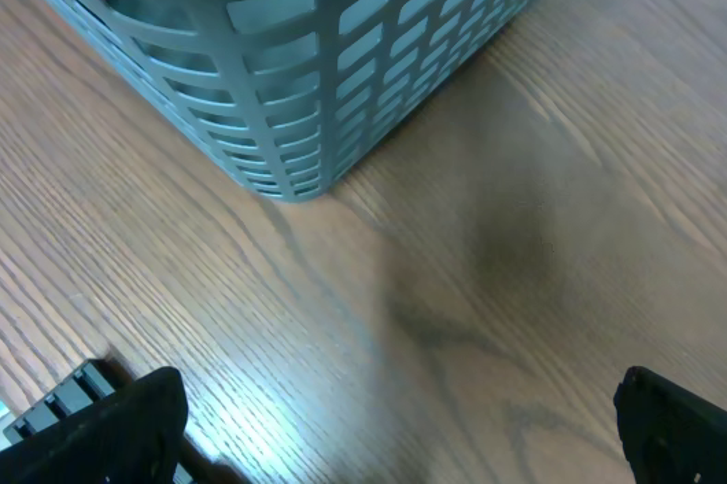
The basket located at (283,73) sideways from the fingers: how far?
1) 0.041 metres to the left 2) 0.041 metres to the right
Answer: 1
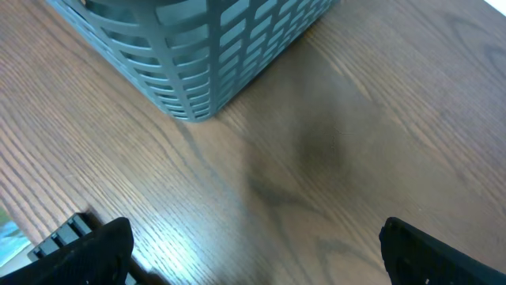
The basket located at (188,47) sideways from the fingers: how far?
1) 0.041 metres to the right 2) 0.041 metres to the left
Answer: 2
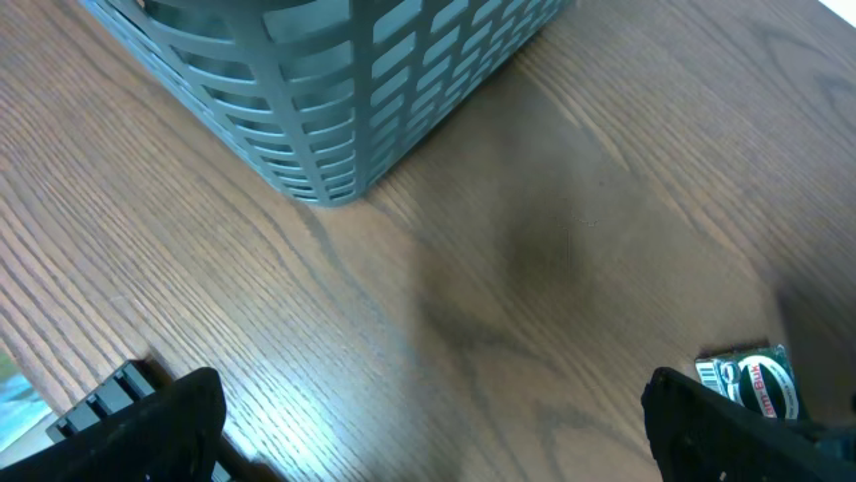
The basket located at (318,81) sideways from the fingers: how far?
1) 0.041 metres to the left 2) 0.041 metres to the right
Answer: 1
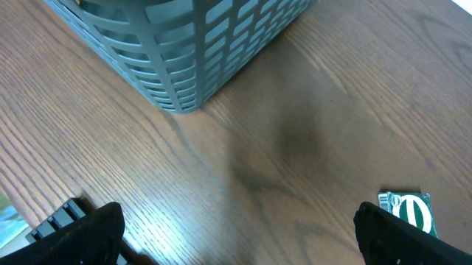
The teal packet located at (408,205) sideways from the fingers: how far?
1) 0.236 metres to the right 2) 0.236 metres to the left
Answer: 1
